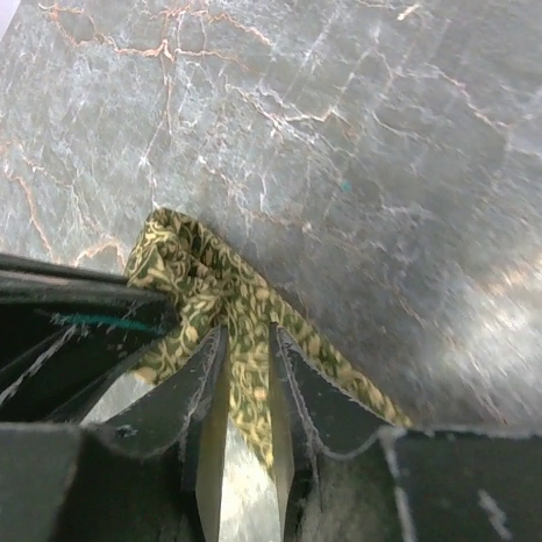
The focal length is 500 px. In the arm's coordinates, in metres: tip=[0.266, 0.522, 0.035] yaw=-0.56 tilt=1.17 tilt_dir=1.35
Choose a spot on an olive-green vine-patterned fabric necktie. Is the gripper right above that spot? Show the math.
Olive-green vine-patterned fabric necktie: at (182, 264)
Where the gripper would land: (292, 340)
Gap right in the image ≈ -0.028 m
Gap up in the image ≈ 0.026 m
Image right, in the arm's axes = (cos(yaw), sin(yaw)) = (cos(-0.56), sin(-0.56)) = (0.847, -0.531)
Image up, in the arm's axes = (-sin(yaw), cos(yaw)) = (0.531, 0.847)
Move = gap right × image right + gap up × image up = -0.028 × (0.847, -0.531) + 0.026 × (0.531, 0.847) = (-0.010, 0.037) m
New position = tip + move = (0.266, 0.522) + (-0.010, 0.037) = (0.256, 0.559) m
Length of the move = √((-0.010)² + 0.037²) = 0.038 m
Lined up (within 0.02 m)? 0.038 ≥ 0.02, so no
